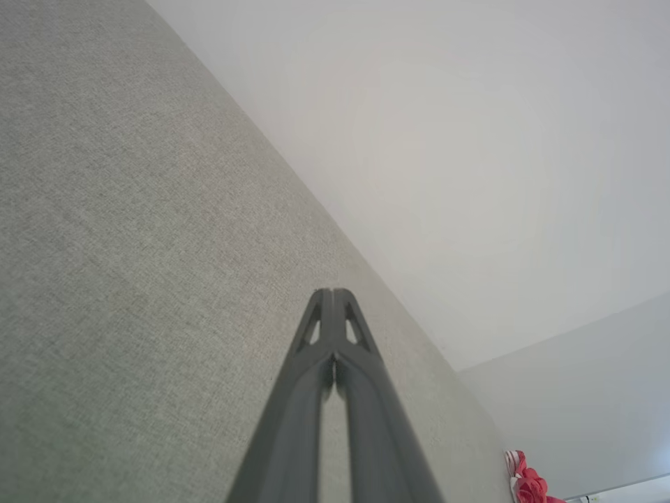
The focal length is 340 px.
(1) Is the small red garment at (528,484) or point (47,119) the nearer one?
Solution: Pretty sure it's point (47,119).
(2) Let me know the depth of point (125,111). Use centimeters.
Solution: Looks like 24.8 centimeters.
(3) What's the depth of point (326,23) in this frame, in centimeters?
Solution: It's about 48.0 centimeters away.
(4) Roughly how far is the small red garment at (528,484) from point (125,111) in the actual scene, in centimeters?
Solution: I get 69.1 centimeters.
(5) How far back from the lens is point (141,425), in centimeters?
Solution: It's 16.1 centimeters away.
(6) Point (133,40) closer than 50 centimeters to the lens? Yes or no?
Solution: Yes
